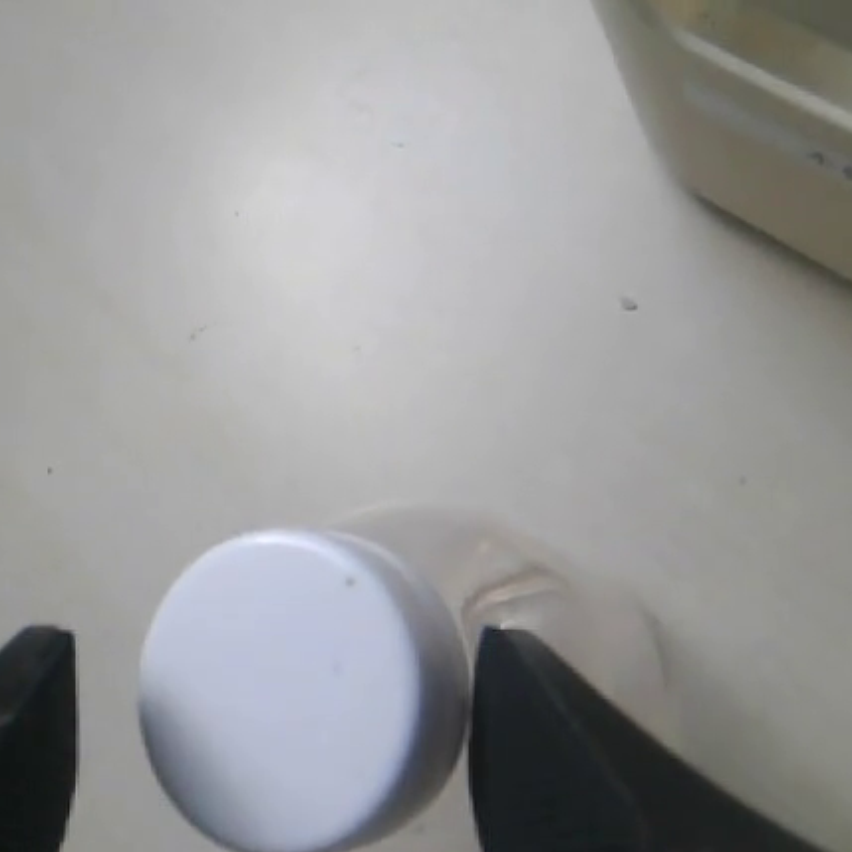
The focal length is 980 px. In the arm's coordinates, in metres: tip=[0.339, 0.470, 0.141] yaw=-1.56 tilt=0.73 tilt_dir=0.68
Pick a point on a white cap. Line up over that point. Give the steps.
White cap: at (298, 684)
Going straight down, the gripper lands at: (278, 695)
Error right in the picture: about 0.007 m
Error up in the picture: about 0.002 m
Picture right, in the arm's axes = (cos(yaw), sin(yaw)) = (cos(-1.56), sin(-1.56)) = (0.011, -1.000)
Picture up, in the arm's axes = (-sin(yaw), cos(yaw)) = (1.000, 0.011)
Move = error right * picture right + error up * picture up = 0.007 * (0.011, -1.000) + 0.002 * (1.000, 0.011) = (0.002, -0.007) m
New position = tip + move = (0.339, 0.470) + (0.002, -0.007) = (0.341, 0.463) m
Length of the move = sqrt(0.002^2 + (-0.007)^2) = 0.007 m
Lined up to begin with (within 0.02 m)? 0.007 < 0.02, so yes
